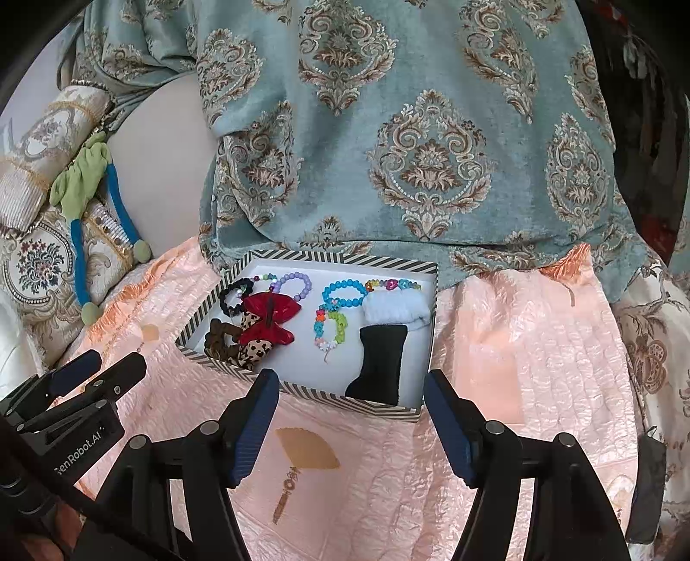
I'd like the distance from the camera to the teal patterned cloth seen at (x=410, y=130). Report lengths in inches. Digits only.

14.2

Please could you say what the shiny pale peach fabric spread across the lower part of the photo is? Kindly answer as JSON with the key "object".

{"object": "quilted bedspread"}

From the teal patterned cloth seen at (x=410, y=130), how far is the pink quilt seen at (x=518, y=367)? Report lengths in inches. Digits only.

15.4

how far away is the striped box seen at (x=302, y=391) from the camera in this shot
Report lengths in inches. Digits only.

10.2

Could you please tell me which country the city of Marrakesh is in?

Morocco

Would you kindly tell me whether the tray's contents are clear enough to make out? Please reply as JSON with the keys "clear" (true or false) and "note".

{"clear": true, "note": "The items are reasonably sharp and evenly lit, though fine detail is a little soft."}

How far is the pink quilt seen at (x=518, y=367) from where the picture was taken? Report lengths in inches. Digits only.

10.6

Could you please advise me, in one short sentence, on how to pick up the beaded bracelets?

Grip each bracelet gently by its beads and lift slowly so the string isn't overstretched.

